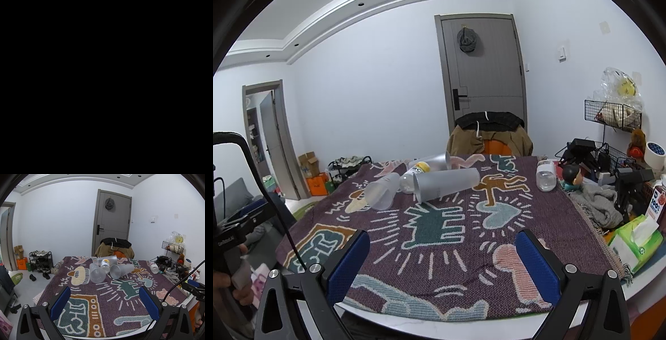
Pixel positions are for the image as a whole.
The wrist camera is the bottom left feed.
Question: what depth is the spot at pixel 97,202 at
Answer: about 1.61 m

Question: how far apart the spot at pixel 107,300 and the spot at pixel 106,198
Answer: about 2.06 m

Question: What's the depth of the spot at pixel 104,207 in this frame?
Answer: about 1.68 m

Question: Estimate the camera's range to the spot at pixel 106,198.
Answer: about 1.60 m

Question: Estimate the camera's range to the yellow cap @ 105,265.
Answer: about 0.52 m

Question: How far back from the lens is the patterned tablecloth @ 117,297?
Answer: about 0.33 m

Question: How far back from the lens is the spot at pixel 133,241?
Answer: about 1.80 m

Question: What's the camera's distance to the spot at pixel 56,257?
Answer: about 1.85 m

